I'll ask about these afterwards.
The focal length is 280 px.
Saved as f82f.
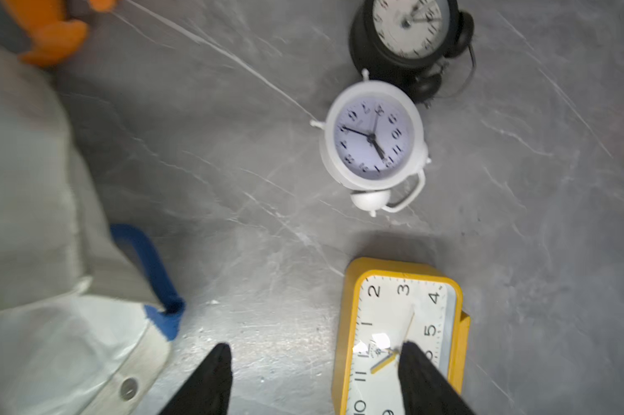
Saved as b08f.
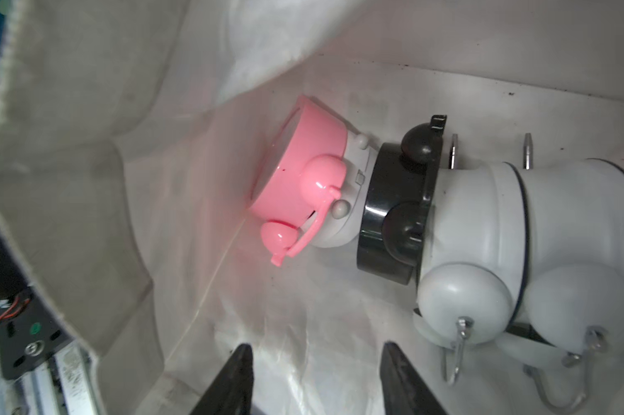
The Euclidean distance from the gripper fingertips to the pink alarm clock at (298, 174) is 118 mm.
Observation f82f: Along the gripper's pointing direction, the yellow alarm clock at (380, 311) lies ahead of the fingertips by 107 mm.
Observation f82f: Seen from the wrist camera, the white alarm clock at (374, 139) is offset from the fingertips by 53 mm right.
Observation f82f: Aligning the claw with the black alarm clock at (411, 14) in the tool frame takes 77 mm right and 111 mm up.
